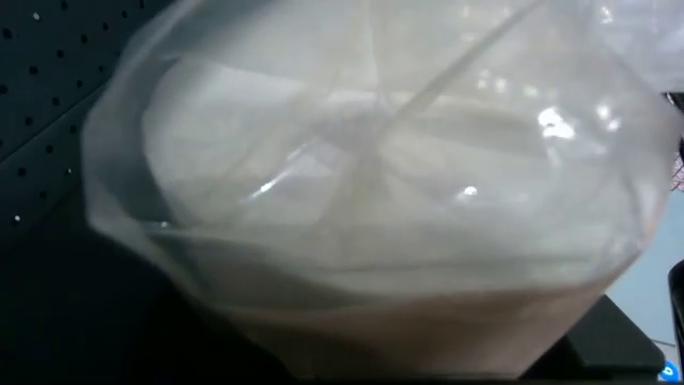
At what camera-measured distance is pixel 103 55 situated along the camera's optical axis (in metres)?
0.311

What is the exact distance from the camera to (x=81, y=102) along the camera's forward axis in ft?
0.987

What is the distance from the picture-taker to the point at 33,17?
0.836 ft

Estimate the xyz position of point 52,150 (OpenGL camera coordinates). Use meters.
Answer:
(-0.232, 0.040, -0.285)

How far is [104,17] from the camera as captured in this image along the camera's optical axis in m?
0.306

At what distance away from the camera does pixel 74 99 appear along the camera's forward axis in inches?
11.58

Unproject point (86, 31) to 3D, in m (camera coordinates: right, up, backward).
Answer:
(-0.211, 0.140, -0.292)

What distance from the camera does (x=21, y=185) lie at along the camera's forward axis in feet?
0.868

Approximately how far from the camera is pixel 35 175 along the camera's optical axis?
27.4 centimetres

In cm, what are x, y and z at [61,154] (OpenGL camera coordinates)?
(-23.0, 3.7, -29.0)

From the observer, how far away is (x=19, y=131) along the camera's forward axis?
10.20 inches

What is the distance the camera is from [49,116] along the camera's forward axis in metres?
0.278
